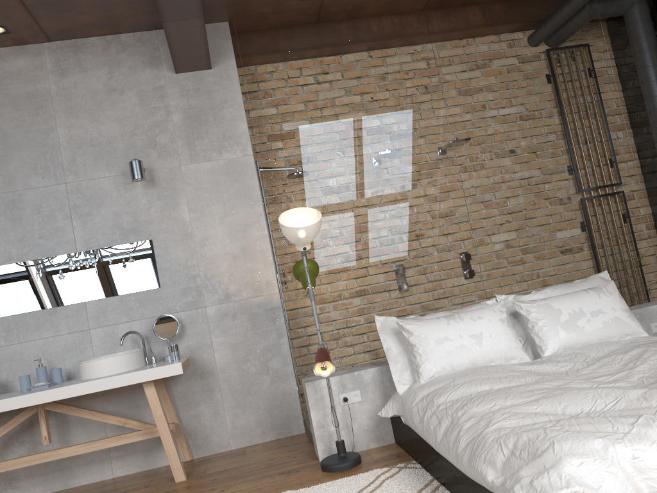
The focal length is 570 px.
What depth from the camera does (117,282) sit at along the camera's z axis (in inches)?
170

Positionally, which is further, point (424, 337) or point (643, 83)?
point (643, 83)

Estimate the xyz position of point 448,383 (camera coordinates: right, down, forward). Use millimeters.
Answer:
(660, 756, 3140)

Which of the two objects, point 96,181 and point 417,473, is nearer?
point 417,473

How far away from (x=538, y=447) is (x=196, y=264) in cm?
309

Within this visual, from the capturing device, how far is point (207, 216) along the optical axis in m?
4.48

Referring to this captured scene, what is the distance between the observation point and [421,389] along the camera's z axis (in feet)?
10.6

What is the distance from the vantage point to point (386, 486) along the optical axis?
113 inches

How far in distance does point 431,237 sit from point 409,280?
35 centimetres

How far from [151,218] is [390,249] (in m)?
1.87

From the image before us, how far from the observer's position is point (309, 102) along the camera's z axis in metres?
4.04

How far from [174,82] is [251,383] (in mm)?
2461

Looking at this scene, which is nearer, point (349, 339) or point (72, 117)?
point (349, 339)

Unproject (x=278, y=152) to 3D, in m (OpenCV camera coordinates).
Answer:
(-0.35, -0.66, 3.97)

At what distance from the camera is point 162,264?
4.39 meters

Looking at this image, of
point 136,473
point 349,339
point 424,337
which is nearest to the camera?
point 424,337

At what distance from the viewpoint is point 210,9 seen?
14.6ft

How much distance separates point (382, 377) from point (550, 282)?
1.48 metres

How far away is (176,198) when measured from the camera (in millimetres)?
4462

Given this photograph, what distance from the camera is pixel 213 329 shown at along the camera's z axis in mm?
4396

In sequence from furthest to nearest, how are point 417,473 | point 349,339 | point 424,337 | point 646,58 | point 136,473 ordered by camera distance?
point 646,58 > point 136,473 > point 349,339 > point 424,337 > point 417,473

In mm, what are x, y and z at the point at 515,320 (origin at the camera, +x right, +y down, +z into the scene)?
(1231, 483, 3744)

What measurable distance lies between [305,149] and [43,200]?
205 centimetres
